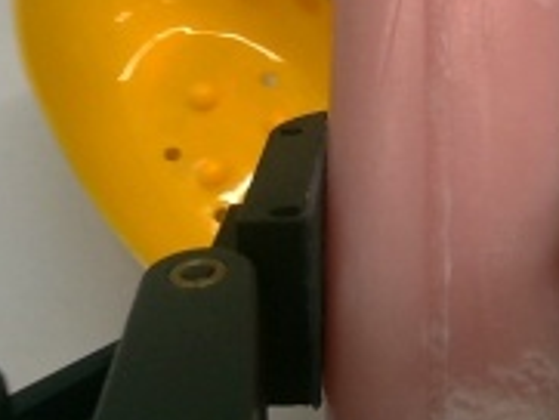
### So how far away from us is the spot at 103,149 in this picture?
15.7 centimeters

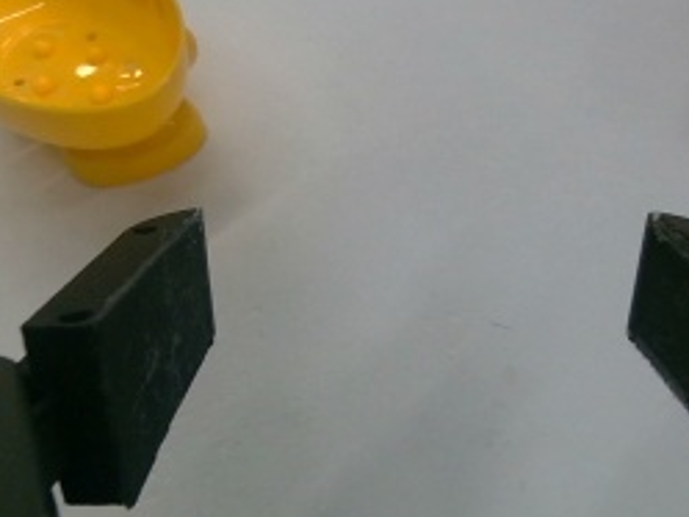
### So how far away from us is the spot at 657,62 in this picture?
25.0 centimeters

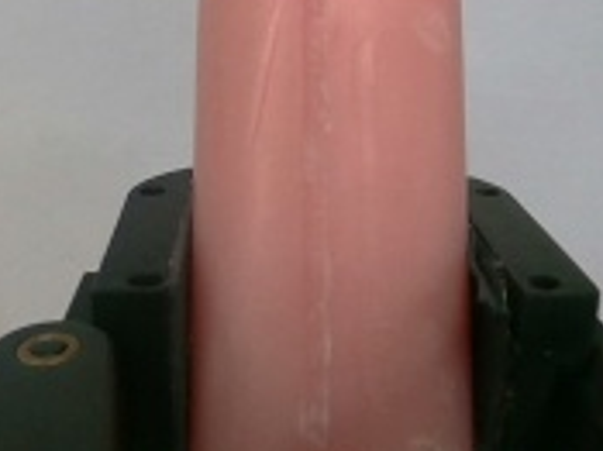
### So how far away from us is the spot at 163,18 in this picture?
19.3 centimeters

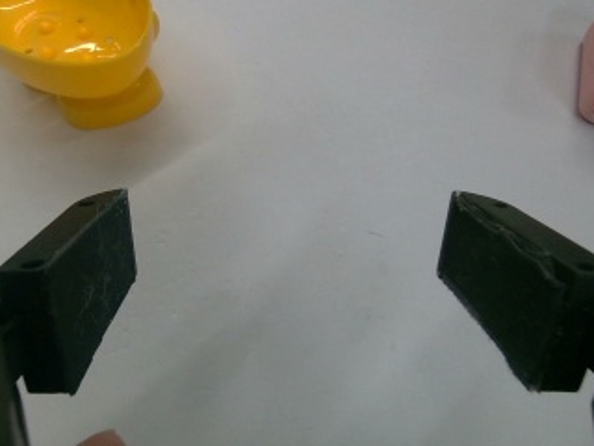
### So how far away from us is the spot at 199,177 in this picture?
18.6 centimeters

